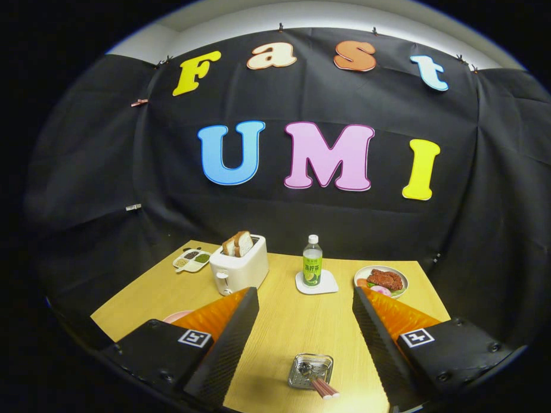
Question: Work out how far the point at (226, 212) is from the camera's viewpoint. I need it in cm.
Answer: Approx. 93.0 cm.

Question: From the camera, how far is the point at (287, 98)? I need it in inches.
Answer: Approx. 27.5 in.

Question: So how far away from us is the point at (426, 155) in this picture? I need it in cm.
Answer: Approx. 60.9 cm.

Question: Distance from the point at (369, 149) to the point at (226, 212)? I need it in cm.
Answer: Approx. 71.1 cm.

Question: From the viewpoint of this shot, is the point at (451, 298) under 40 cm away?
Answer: No.

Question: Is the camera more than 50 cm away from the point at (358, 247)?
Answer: Yes.

